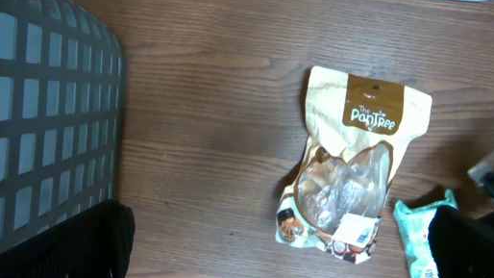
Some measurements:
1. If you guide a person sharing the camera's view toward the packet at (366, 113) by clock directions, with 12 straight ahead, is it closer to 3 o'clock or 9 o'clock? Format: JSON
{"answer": "3 o'clock"}
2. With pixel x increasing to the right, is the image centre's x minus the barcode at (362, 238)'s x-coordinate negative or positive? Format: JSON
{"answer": "negative"}
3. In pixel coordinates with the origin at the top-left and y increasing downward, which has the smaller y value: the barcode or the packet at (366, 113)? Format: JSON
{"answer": "the packet"}
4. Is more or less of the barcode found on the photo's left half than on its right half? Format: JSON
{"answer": "less"}
